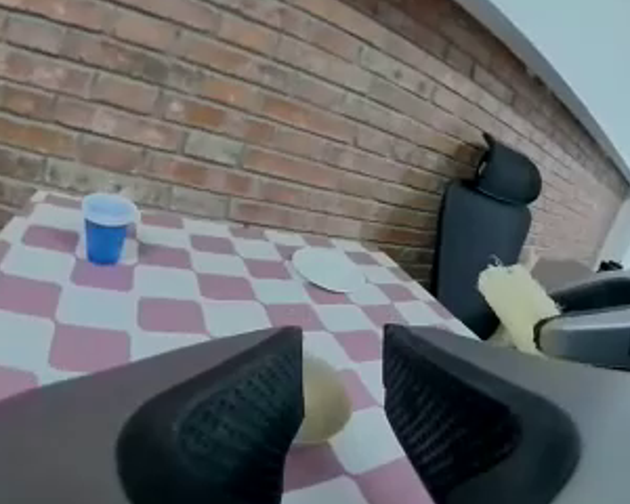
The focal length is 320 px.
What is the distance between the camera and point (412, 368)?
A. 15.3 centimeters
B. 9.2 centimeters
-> B
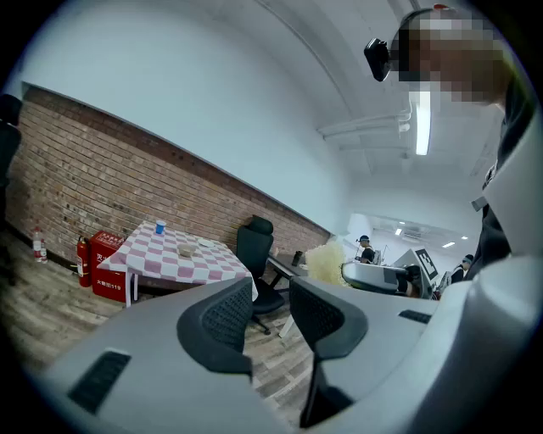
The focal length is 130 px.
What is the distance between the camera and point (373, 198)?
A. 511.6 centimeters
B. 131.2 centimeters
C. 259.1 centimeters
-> C
